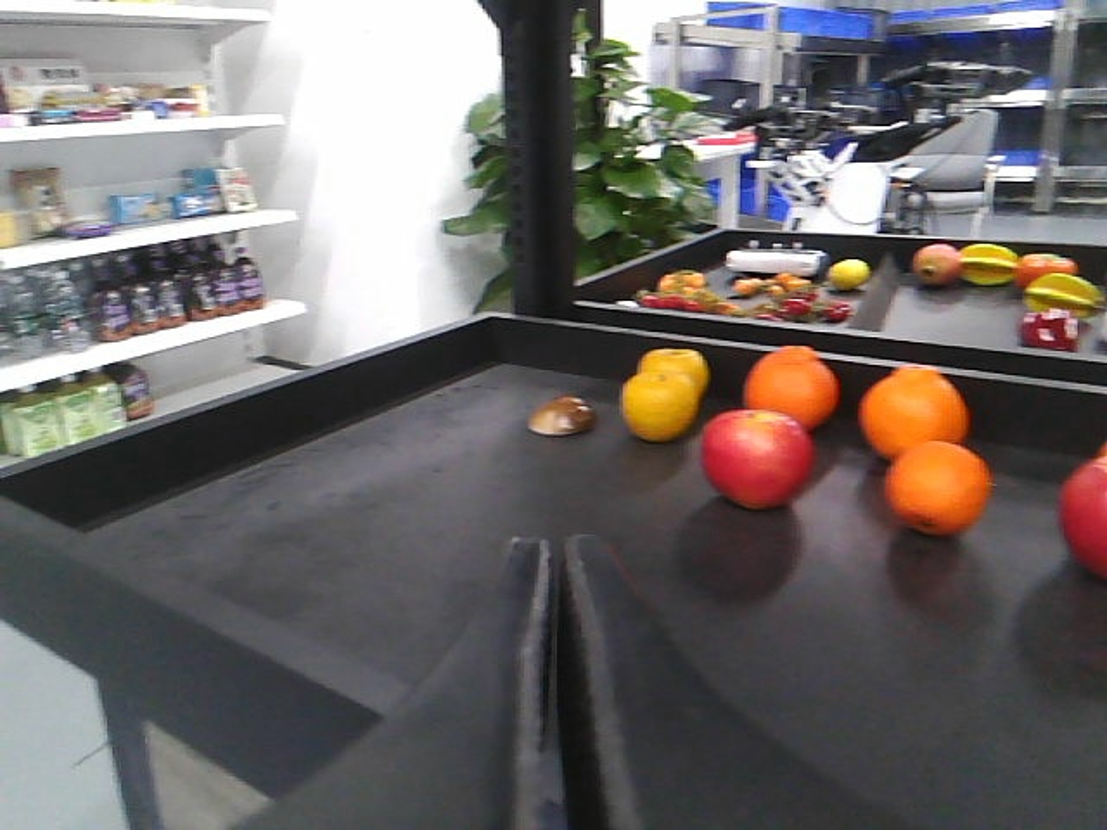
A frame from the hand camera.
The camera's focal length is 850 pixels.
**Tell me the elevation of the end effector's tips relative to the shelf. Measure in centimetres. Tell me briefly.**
The fingertips are 29.8 centimetres off the shelf.

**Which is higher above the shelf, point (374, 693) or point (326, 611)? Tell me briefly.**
The one that's higher is point (374, 693).

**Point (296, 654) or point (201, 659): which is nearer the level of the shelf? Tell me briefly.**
Of point (296, 654) and point (201, 659), point (201, 659) is lower.

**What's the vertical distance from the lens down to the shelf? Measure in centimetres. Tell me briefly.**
The camera is 36.6 centimetres above the shelf.

